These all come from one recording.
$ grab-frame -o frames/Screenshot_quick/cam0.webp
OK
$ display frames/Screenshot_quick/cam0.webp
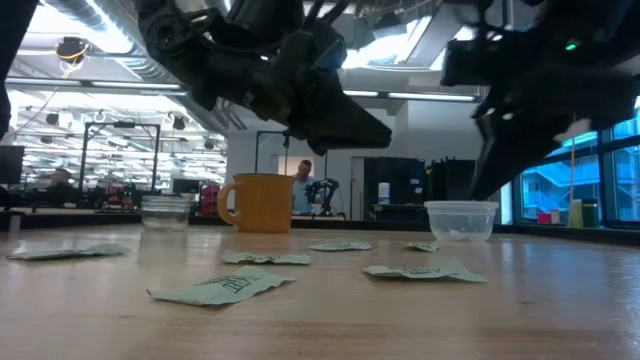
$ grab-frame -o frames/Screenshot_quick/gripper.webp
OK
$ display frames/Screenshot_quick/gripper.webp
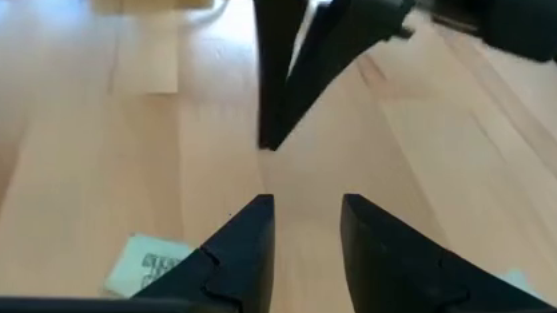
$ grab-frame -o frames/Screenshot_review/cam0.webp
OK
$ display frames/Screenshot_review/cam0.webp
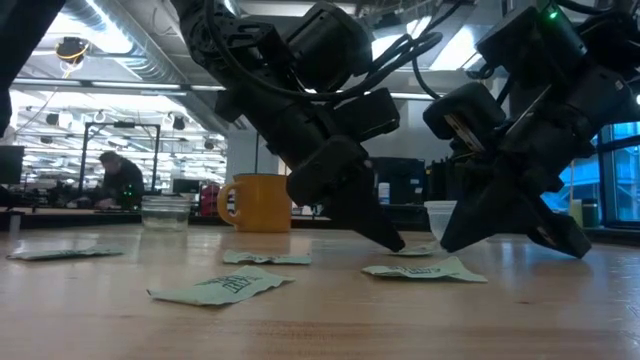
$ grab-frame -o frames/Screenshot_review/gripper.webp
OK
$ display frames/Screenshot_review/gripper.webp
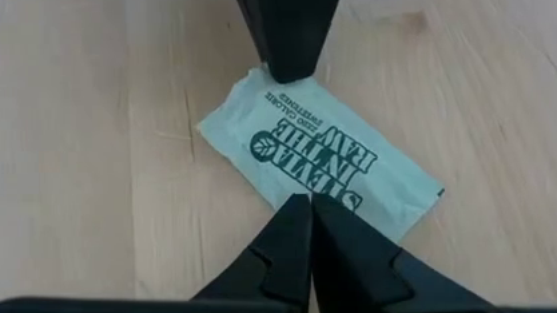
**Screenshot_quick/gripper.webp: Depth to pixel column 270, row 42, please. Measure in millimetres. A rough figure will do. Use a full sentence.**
Seen from the camera, pixel column 270, row 42 lies at a depth of 179 millimetres.

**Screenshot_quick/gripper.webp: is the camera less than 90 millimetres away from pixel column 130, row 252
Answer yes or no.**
No

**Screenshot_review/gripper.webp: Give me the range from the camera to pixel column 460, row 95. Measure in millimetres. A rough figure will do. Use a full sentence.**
The distance between the lens and pixel column 460, row 95 is 133 millimetres.

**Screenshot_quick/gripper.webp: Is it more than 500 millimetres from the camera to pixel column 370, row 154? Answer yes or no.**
No

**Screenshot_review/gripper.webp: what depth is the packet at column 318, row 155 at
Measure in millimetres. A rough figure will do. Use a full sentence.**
The packet at column 318, row 155 has a depth from the camera of 124 millimetres.

